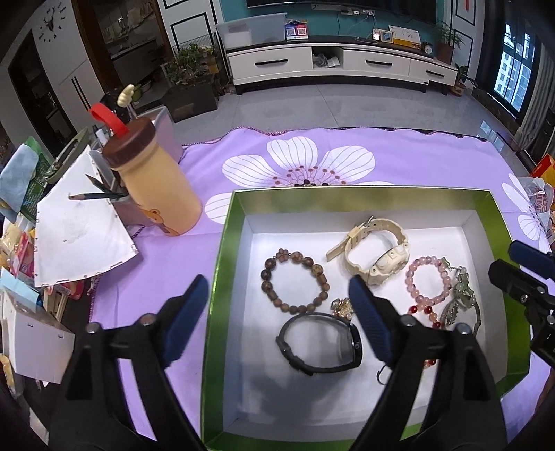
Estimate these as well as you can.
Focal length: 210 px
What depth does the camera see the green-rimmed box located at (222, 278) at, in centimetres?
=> About 14.6 cm.
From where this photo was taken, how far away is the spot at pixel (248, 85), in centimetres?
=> Somewhere near 140.9 cm.
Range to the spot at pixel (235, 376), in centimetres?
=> Around 14.3 cm.
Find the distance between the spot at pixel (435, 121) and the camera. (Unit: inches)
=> That's 43.1 in.
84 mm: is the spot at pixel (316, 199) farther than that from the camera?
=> yes
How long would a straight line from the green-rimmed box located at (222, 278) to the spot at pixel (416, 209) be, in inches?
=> ~7.5 in
